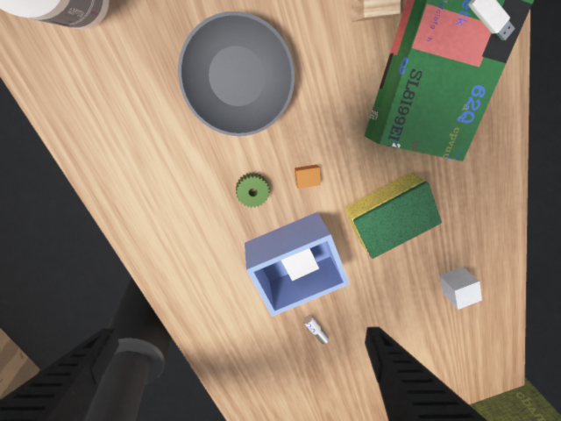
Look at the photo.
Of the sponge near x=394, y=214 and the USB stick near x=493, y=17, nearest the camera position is the USB stick.
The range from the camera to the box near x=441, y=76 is 0.315 m.
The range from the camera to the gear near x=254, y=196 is 0.369 m.
